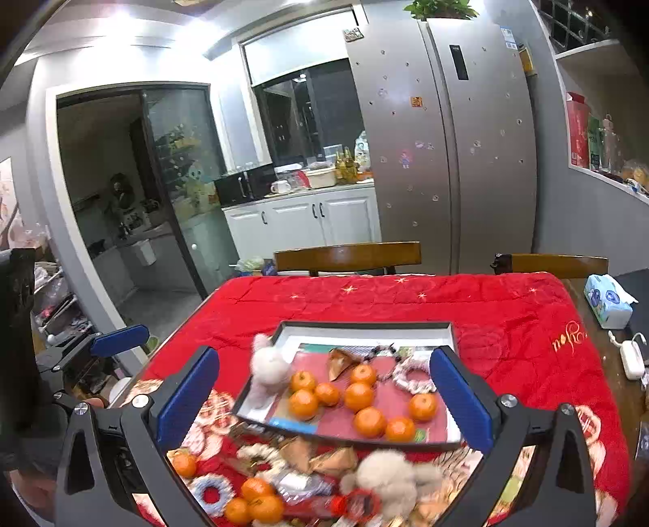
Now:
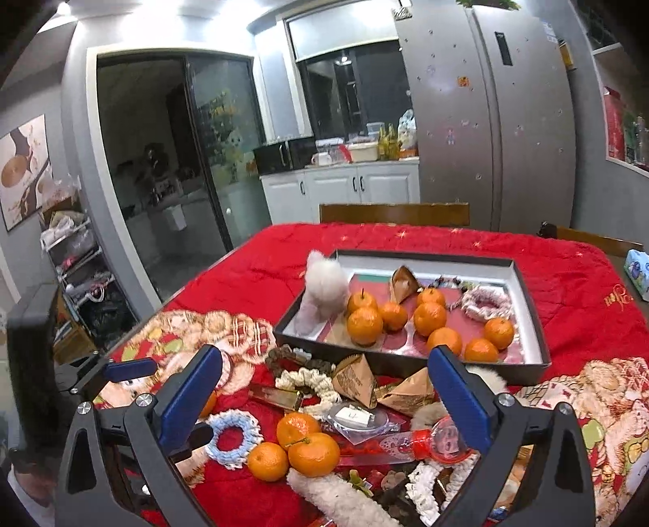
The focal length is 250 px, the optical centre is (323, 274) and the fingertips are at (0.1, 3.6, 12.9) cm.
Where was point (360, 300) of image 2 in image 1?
[300, 380]
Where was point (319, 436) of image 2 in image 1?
[270, 496]
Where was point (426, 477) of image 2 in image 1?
out of view
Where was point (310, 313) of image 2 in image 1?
[260, 393]
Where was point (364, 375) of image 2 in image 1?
[300, 452]
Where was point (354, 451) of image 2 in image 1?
[292, 509]
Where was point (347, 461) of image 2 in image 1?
[292, 511]
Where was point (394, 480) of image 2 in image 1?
[324, 526]
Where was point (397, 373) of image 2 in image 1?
[332, 444]
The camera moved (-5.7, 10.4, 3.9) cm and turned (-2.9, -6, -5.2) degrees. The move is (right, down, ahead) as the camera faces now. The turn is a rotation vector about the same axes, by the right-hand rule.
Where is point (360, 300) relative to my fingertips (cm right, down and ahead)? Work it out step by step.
Match in image 1: (300, 380)
Lens distortion: too large to triangulate
Depth by eye ~ 31.0 cm
Right of the camera = (x - centre x) * depth / focal length = (360 - 323) * 31.0 / 250 = 4.6 cm
Down from the camera = (y - centre y) * depth / focal length = (300 - 274) * 31.0 / 250 = 3.2 cm
Offset = (right, down, depth) - fingertips = (4.6, 3.2, 31.0) - (0.1, 3.6, 12.9) = (4.5, -0.4, 18.1) cm
Would the fingertips close on that exact spot? no
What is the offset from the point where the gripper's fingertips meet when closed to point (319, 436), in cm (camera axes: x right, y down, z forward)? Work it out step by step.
Match in image 1: (270, 496)
Lens distortion: too large to triangulate
Depth by eye ~ 15.9 cm
Right of the camera ~ -0.4 cm
Down from the camera ~ 12.1 cm
Offset = (right, down, depth) - fingertips = (-0.4, 12.1, 15.9) - (0.1, 3.6, 12.9) = (-0.5, 8.5, 3.0) cm
Would the fingertips close on that exact spot? no
